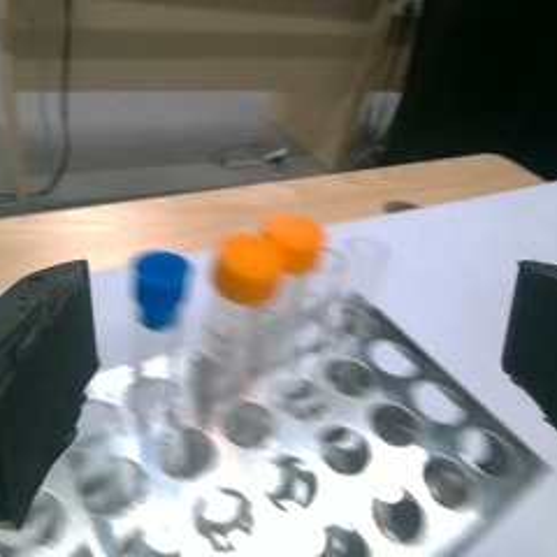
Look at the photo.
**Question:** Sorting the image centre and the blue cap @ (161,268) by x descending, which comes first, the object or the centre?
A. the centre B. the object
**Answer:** A. the centre

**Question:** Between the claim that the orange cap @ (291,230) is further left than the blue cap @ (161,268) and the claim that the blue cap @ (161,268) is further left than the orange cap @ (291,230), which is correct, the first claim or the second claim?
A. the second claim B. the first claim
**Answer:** A. the second claim

